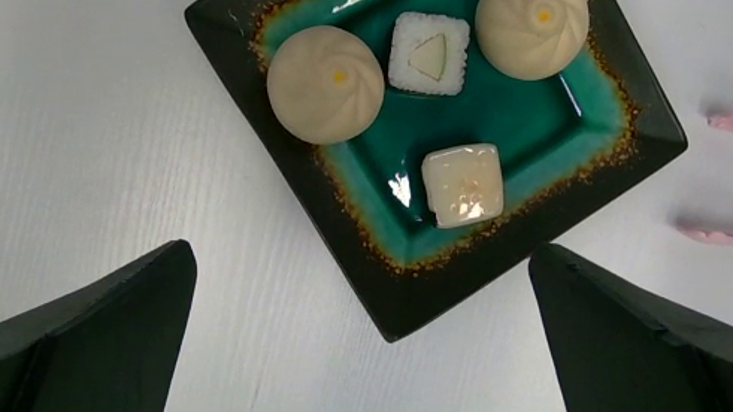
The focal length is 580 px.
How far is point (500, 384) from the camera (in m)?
0.35
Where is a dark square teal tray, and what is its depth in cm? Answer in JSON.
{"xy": [582, 133], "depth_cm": 33.4}
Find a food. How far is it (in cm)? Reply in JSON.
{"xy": [323, 81], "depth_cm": 27.5}
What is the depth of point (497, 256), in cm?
32.3
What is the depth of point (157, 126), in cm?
30.9
